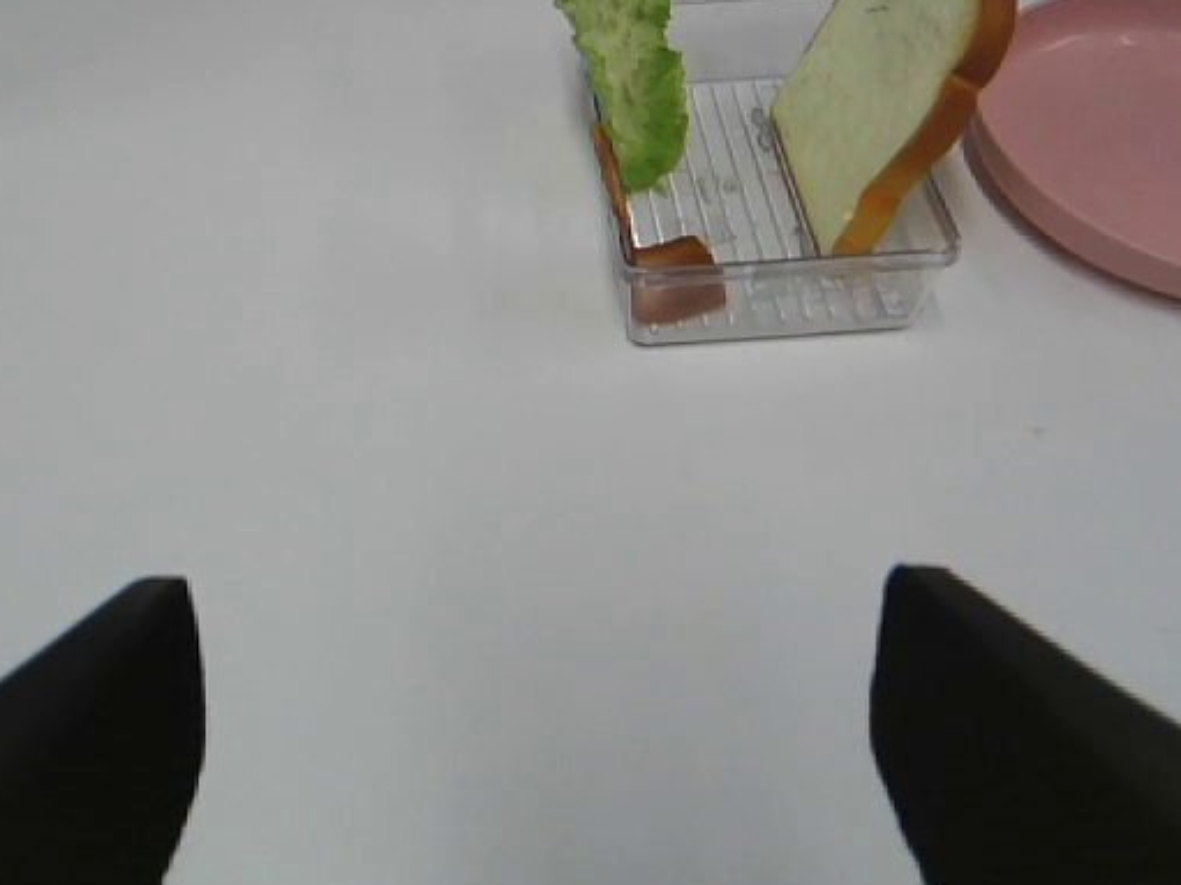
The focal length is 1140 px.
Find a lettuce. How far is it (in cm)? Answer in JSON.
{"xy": [625, 58], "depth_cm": 50.8}
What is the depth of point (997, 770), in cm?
9.5
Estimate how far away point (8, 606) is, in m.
0.395
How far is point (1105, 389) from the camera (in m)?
0.460
